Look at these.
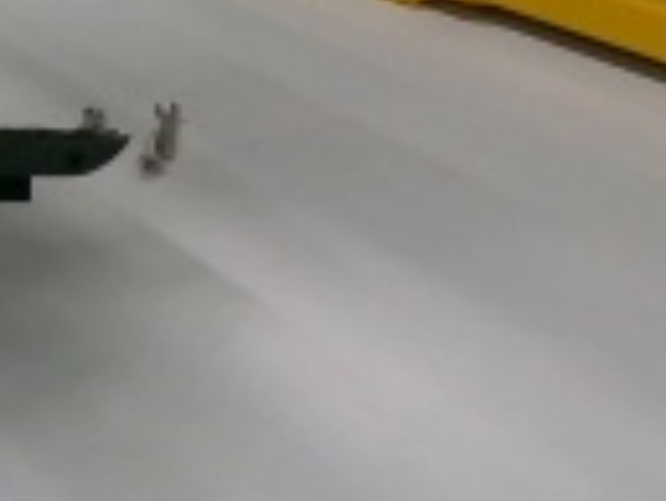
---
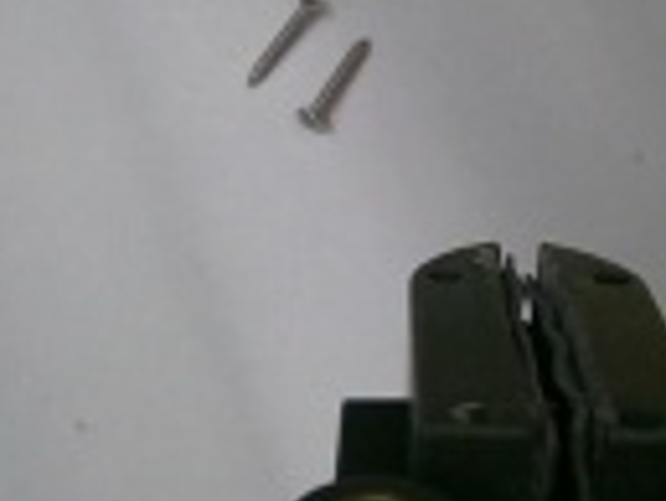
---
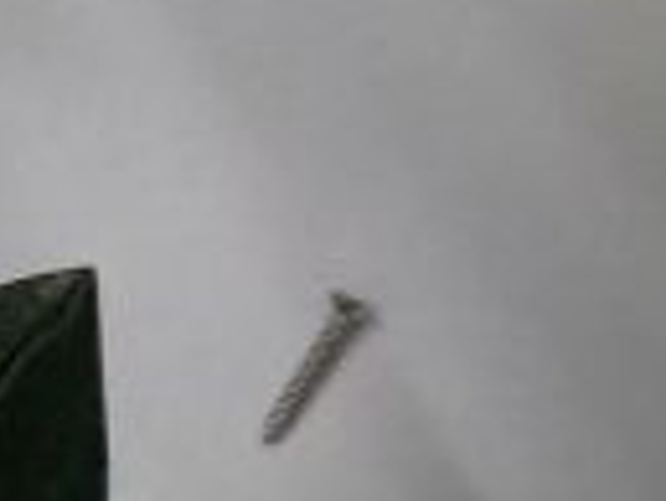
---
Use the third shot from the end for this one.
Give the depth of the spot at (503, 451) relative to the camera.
about 21.1 cm
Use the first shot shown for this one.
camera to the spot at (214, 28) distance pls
about 38.0 cm
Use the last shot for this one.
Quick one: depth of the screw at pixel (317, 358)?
about 16.9 cm
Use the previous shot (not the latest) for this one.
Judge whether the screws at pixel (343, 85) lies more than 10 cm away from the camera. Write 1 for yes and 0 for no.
1
